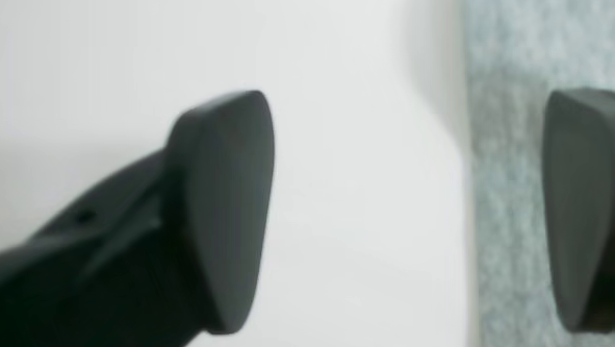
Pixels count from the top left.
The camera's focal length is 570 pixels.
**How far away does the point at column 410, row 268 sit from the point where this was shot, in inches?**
7.9 inches

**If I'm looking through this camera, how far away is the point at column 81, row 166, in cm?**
26.3 centimeters

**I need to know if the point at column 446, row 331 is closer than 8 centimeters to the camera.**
no

